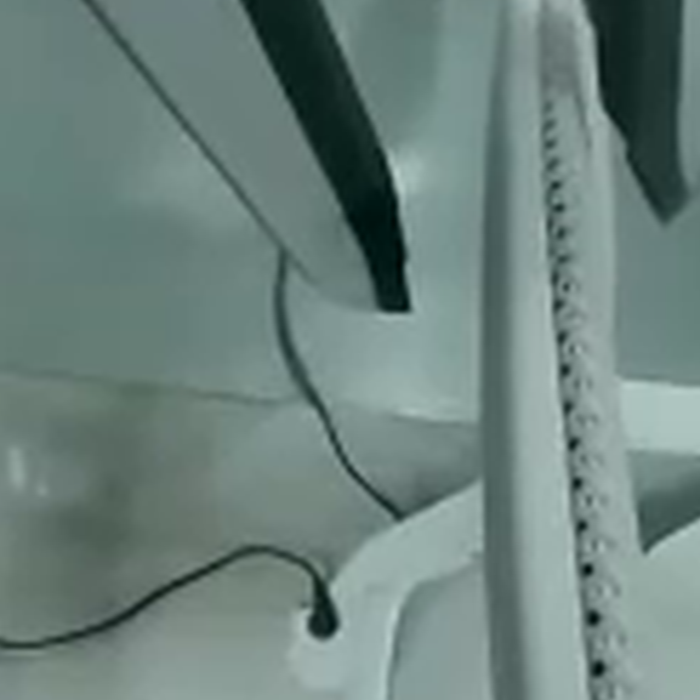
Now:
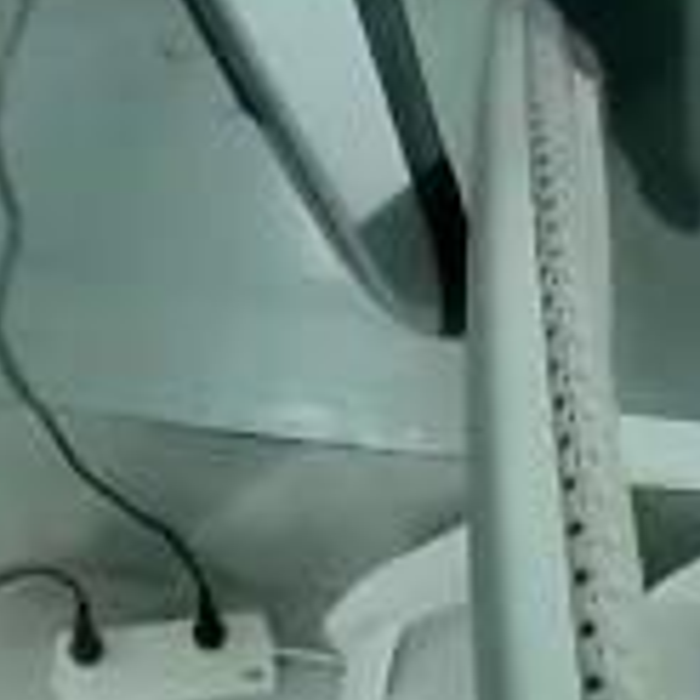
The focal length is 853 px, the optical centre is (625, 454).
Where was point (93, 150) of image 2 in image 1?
hidden
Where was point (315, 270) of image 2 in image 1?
hidden
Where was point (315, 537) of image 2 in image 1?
hidden
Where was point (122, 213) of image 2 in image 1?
hidden
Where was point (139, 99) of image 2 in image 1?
hidden
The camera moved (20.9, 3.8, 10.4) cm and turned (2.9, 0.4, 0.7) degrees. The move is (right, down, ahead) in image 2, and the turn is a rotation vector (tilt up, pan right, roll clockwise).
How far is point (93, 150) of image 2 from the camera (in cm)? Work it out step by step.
In image 1: hidden, so can't triangulate
Depth by eye: about 81.4 cm
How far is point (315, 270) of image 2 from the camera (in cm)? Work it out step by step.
In image 1: hidden, so can't triangulate
Depth by eye: about 85.6 cm
